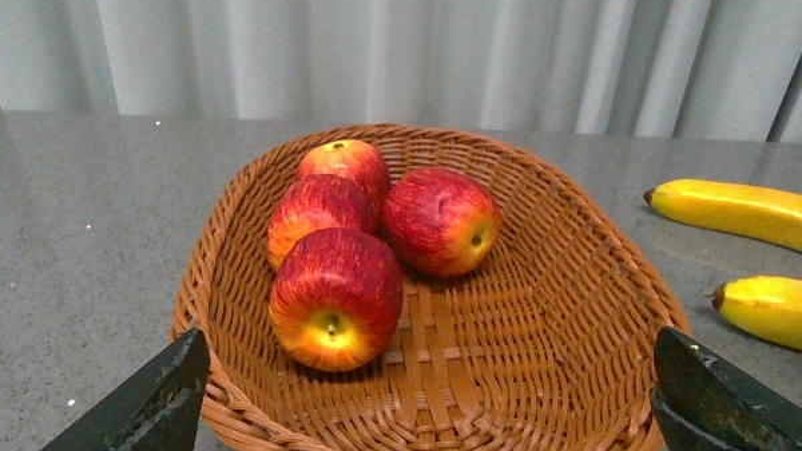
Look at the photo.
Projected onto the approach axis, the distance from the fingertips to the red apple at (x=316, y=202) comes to 20 cm.
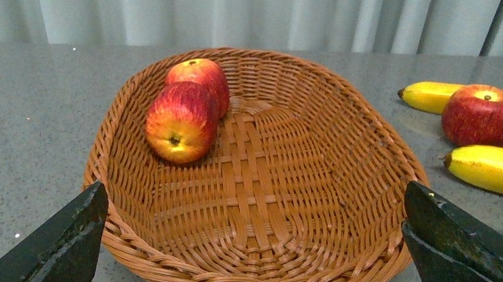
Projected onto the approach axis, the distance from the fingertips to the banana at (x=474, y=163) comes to 18 cm.
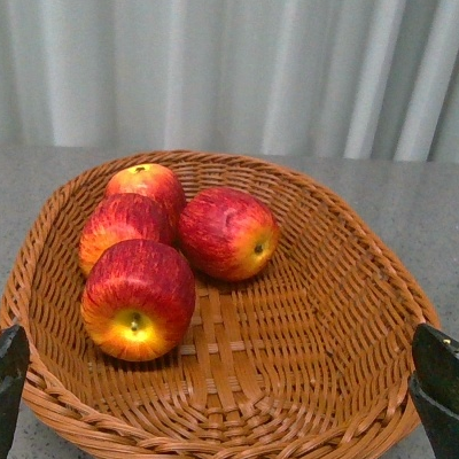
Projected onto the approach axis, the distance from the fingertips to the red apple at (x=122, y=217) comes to 20 cm.
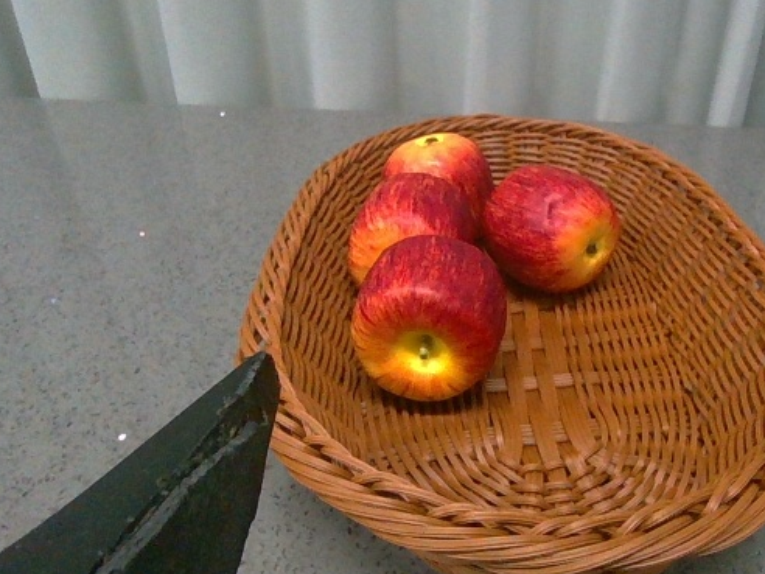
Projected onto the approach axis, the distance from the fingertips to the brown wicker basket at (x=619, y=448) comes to 10 cm.
